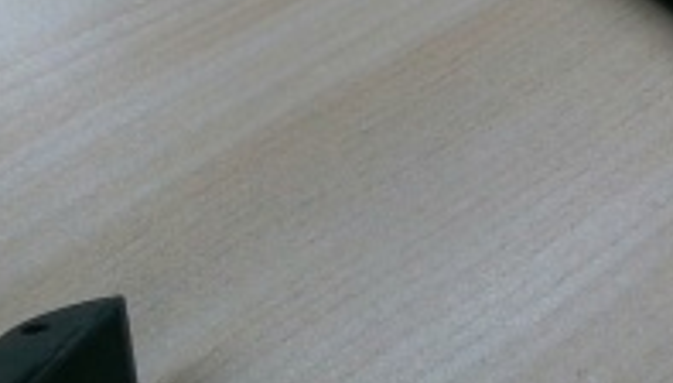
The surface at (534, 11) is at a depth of 141 millimeters.
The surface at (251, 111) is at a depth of 134 millimeters.
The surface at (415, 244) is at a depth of 116 millimeters.
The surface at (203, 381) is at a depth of 108 millimeters.
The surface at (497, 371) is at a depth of 103 millimeters.
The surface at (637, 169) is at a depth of 119 millimeters.
